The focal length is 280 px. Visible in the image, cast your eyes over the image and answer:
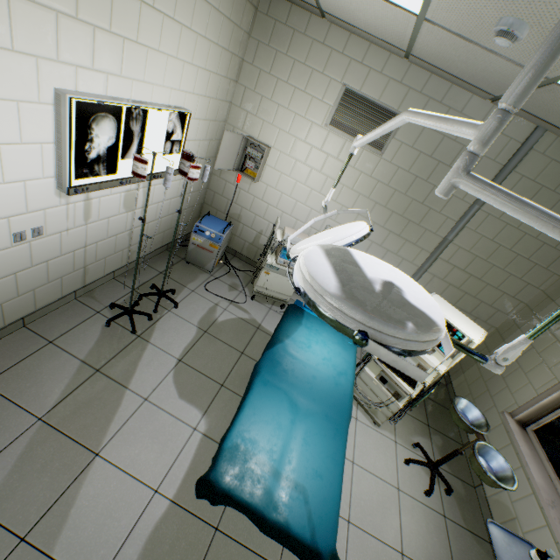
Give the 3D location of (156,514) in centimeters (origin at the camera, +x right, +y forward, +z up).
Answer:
(-84, 190, -159)

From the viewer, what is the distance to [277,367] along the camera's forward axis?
215cm

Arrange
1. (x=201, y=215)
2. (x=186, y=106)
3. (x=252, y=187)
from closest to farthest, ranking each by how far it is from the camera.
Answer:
1. (x=186, y=106)
2. (x=252, y=187)
3. (x=201, y=215)

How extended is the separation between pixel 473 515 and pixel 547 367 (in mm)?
1739

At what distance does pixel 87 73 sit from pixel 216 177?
2430 millimetres

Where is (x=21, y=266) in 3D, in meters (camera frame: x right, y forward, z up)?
(-2.04, 2.21, 0.11)

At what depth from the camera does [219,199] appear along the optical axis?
448cm

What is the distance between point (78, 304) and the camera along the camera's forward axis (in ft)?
9.51

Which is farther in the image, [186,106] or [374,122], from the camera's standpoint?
[374,122]

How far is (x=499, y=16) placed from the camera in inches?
60.3

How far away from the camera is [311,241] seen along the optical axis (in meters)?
1.95

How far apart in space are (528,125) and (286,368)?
3.63m

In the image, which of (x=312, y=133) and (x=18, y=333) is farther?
(x=312, y=133)

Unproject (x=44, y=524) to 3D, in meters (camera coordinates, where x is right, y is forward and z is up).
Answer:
(-1.41, 1.67, -1.46)

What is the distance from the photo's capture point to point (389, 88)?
3.24 m

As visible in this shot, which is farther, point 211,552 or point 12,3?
point 211,552

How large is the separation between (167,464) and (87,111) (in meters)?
2.64

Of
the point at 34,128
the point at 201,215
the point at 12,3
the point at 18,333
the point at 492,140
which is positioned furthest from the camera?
the point at 201,215

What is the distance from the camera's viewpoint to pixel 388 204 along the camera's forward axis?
3.77 m

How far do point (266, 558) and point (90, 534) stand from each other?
45.6 inches

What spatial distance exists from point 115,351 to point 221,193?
2.77 m

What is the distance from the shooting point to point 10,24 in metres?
1.46

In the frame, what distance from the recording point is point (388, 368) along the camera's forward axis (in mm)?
3037
